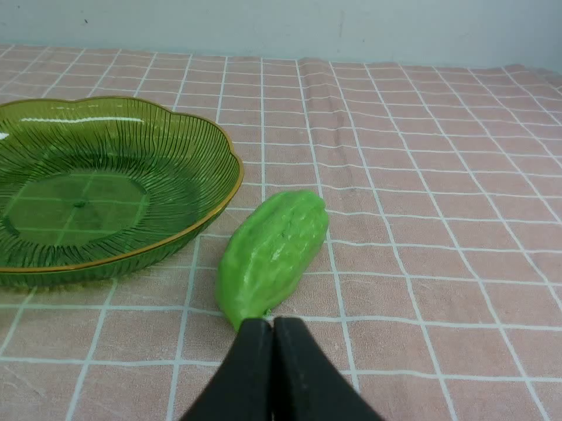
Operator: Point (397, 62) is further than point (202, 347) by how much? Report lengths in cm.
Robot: 48.2
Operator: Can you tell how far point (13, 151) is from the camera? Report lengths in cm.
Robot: 44.0
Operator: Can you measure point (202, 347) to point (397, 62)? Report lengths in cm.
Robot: 59.8
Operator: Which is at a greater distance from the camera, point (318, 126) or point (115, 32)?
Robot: point (115, 32)
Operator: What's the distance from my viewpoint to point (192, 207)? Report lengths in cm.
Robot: 40.2
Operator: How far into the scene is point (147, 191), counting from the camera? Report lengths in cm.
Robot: 42.2
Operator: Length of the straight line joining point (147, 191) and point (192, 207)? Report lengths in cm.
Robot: 4.6
